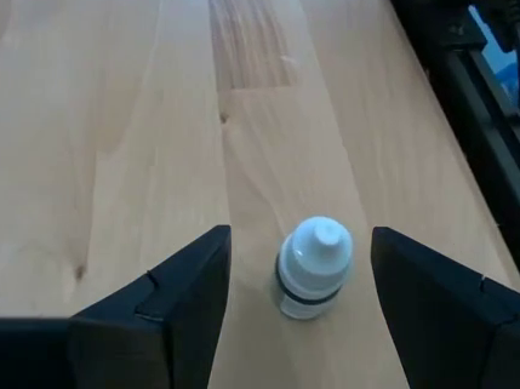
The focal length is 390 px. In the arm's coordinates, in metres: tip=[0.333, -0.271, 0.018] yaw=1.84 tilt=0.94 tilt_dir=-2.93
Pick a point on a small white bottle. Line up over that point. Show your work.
Small white bottle: at (314, 270)
Spot straight below the gripper: (300, 243)
Error right in the picture ~ 0.001 m
Error up in the picture ~ -0.012 m
Picture right, in the arm's axes = (cos(yaw), sin(yaw)) = (cos(1.84), sin(1.84)) = (-0.266, 0.964)
Picture up, in the arm's axes = (-sin(yaw), cos(yaw)) = (-0.964, -0.266)
Move = error right * picture right + error up * picture up = 0.001 * (-0.266, 0.964) + (-0.012) * (-0.964, -0.266) = (0.011, 0.004) m
Goal = tip + move = (0.333, -0.271) + (0.011, 0.004) = (0.344, -0.267) m
Length of the move = sqrt(0.011**2 + 0.004**2) = 0.012 m
Lined up before moving (within 0.02 m)? 0.012 < 0.02, so yes
